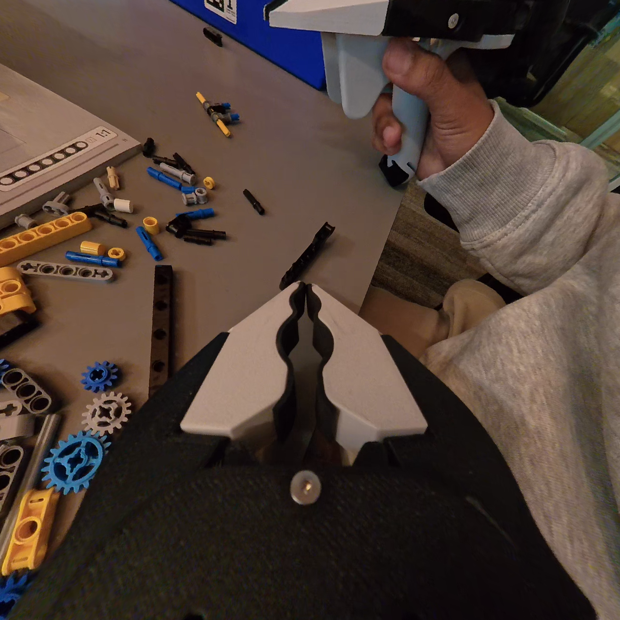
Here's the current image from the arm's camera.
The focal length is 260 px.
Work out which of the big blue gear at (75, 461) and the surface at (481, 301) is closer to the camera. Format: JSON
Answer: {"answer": "big blue gear at (75, 461)"}
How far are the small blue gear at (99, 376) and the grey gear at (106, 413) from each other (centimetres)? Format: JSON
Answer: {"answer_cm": 1.8}
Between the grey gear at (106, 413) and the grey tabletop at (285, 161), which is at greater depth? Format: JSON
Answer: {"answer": "grey tabletop"}
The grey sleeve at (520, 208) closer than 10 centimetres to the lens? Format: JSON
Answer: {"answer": false}
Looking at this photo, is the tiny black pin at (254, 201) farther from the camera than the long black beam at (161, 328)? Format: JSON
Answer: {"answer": true}
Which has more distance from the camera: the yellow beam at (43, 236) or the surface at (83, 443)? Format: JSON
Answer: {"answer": "yellow beam at (43, 236)"}
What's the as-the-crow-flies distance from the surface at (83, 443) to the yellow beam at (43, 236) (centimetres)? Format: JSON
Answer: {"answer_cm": 10.7}
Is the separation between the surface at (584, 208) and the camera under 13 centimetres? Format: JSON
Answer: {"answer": false}
